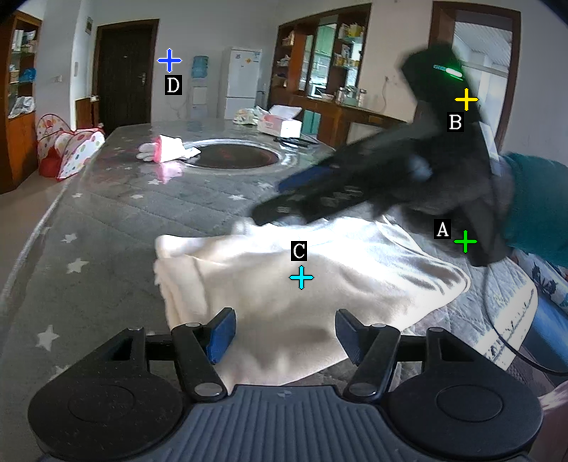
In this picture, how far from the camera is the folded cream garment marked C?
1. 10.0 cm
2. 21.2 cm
2
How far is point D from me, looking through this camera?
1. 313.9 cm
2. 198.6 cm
1
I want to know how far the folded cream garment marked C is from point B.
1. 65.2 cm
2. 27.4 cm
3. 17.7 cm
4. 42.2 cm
3
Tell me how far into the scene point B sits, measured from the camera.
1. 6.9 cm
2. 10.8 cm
2
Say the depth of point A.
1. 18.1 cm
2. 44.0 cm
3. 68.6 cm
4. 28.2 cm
1
